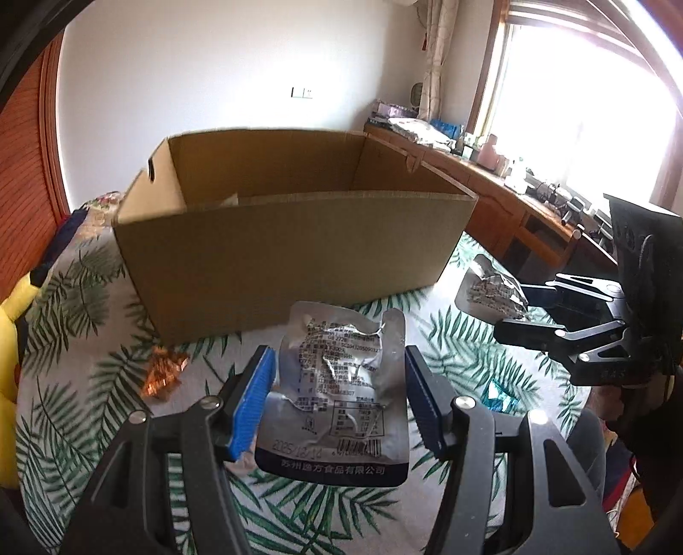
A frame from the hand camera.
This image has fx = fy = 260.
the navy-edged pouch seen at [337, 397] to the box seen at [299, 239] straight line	10.7 cm
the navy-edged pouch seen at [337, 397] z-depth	9.7 cm
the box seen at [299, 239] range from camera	17.0 cm
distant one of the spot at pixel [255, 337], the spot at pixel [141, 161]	The spot at pixel [141, 161]
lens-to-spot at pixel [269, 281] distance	18.4 cm
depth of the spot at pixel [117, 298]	20.2 cm
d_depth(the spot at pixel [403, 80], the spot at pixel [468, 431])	168.5 cm
